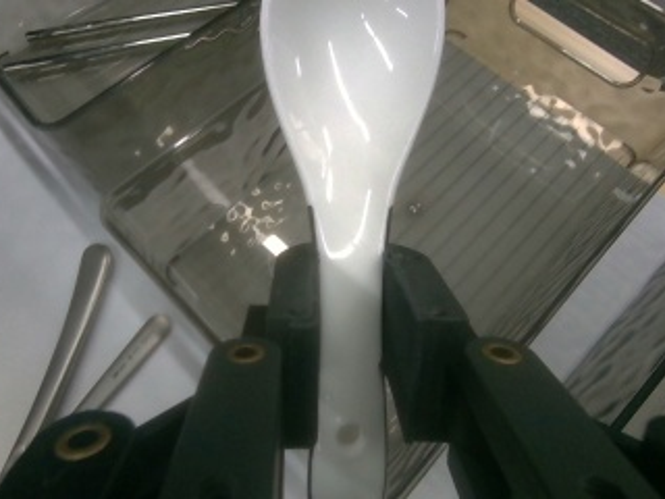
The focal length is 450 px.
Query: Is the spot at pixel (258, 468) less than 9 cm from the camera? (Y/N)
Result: Y
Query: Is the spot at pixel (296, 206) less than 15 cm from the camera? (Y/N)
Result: N
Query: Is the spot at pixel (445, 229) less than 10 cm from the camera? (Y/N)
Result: N
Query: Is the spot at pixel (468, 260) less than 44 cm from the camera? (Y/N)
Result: Y
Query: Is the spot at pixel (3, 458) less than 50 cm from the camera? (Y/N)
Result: Y
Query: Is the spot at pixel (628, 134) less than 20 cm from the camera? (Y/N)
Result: N
